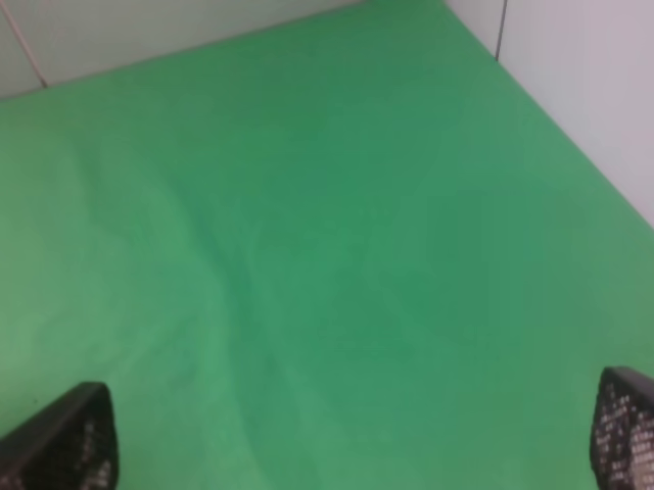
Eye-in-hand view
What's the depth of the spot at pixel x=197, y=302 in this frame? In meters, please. 0.429 m
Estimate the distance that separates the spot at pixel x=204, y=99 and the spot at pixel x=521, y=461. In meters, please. 0.416 m
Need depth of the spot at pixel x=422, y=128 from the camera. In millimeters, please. 525 mm
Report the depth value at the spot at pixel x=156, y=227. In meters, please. 0.480 m
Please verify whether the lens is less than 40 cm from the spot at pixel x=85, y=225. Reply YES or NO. NO
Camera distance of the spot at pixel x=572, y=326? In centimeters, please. 38.8 cm
